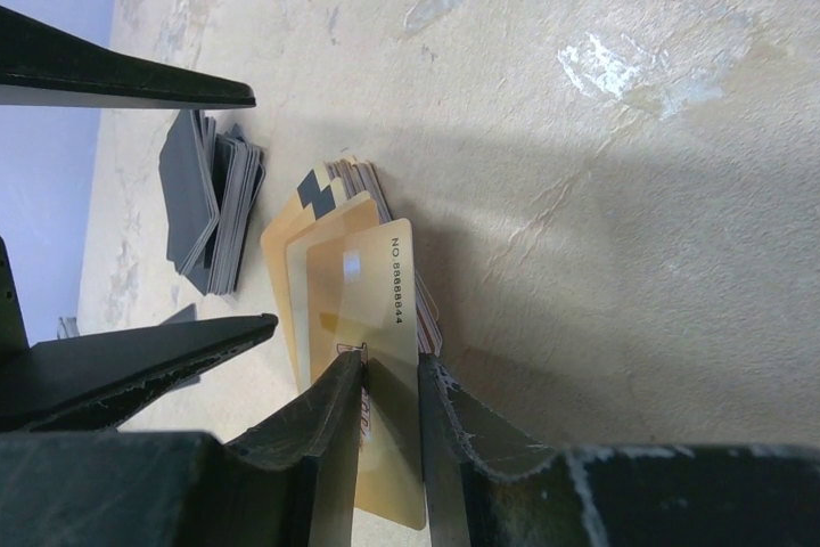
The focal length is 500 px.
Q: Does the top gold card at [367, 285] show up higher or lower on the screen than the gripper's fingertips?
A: The top gold card at [367, 285] is higher in the image.
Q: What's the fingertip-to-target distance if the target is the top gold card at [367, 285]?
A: Distance is 1.0 inches.
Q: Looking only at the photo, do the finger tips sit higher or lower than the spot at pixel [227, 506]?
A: The finger tips are higher in the photo.
